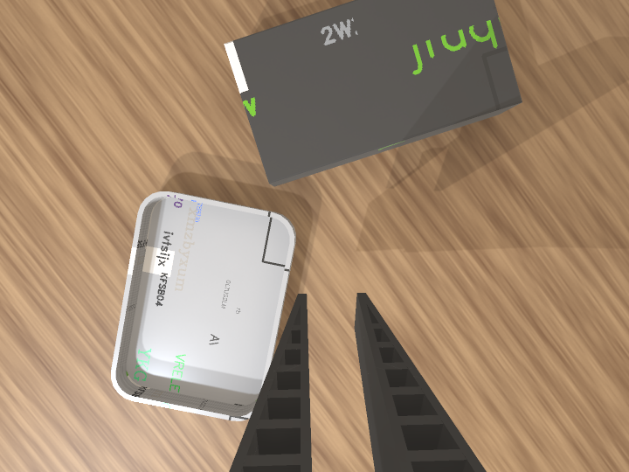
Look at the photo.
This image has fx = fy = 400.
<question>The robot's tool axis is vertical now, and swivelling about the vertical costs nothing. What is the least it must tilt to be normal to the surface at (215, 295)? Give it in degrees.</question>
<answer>0</answer>
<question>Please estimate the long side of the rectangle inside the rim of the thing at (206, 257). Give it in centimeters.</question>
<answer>8.7</answer>
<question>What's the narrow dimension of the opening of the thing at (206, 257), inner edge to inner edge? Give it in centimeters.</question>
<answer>6.2</answer>
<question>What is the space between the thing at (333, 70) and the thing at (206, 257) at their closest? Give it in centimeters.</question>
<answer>1.1</answer>
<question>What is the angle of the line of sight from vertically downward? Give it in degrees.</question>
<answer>4</answer>
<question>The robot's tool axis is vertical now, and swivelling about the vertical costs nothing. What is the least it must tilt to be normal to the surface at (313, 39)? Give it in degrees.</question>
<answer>0</answer>
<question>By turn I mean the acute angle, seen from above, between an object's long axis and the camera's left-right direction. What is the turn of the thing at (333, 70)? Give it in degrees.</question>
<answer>18</answer>
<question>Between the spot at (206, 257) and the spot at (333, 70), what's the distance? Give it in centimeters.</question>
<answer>9.4</answer>
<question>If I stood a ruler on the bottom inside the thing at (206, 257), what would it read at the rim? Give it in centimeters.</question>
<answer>1.0</answer>
